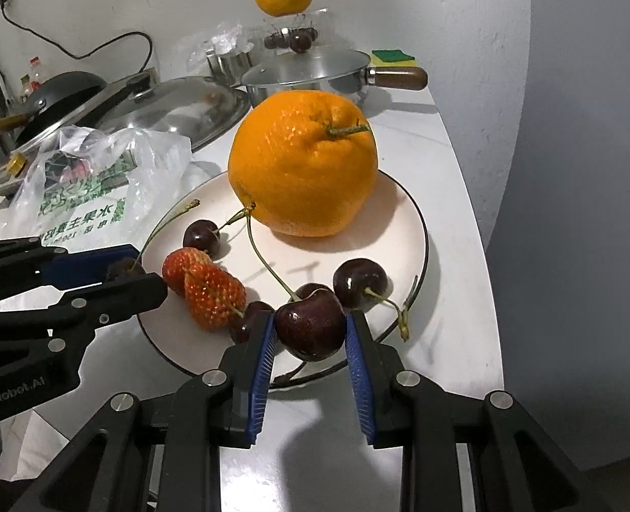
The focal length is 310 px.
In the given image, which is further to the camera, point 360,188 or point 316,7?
point 316,7

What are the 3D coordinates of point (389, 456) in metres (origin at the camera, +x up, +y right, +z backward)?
(-0.096, 0.036, -0.124)

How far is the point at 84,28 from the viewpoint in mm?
500

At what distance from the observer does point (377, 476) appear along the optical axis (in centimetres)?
11.8

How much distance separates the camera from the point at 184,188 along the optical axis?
25.5 centimetres

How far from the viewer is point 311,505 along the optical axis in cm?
11.2

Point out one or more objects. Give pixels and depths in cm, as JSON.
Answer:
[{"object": "black pan", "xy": [60, 93], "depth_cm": 44.7}]

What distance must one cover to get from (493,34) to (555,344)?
56.8 cm

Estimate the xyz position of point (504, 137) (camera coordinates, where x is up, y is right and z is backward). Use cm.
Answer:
(26.7, 44.2, -59.1)

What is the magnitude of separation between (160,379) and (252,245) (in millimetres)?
110

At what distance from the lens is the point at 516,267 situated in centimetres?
44.3

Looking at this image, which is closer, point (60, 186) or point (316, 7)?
point (60, 186)

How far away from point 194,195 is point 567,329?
431 mm

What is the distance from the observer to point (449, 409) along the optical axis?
0.213 ft

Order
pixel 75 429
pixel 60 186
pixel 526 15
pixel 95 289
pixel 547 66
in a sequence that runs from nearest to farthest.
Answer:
1. pixel 95 289
2. pixel 75 429
3. pixel 547 66
4. pixel 60 186
5. pixel 526 15

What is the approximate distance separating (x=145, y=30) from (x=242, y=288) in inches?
29.75

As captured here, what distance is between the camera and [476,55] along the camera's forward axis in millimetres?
472

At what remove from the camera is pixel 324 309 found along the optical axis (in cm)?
11.5
